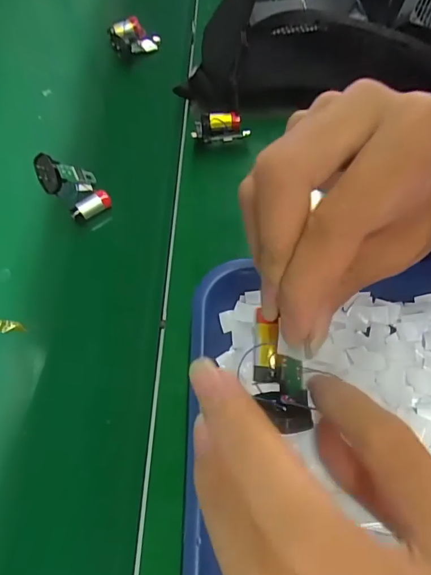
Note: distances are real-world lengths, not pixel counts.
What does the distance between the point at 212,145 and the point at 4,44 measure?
4.356 ft

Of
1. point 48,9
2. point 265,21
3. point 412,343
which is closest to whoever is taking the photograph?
point 412,343

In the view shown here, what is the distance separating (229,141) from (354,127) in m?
0.28

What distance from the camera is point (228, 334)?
29.3cm

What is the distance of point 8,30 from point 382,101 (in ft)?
5.09

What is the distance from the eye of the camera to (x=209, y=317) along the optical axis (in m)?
0.29

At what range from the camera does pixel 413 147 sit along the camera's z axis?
121 mm

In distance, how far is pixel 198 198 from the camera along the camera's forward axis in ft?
1.23

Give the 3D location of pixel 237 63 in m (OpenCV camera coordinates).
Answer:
(0.023, -0.206, 0.387)

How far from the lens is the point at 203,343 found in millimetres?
282

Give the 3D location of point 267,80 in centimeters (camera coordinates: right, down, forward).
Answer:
(5.1, -19.4, 39.2)

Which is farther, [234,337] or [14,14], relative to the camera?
[14,14]

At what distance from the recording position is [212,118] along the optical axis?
39.8cm

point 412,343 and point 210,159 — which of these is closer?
point 412,343

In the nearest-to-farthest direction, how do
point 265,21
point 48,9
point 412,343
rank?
point 412,343, point 265,21, point 48,9

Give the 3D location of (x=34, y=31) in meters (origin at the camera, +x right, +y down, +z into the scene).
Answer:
(-0.537, -0.758, 1.323)

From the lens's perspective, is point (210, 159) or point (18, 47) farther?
point (18, 47)

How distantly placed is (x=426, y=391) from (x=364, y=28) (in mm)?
315

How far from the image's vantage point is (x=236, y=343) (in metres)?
0.29

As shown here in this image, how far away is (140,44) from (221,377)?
48.3cm

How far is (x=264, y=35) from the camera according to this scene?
0.39 meters

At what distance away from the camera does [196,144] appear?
403 mm

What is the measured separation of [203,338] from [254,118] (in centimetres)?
25.3
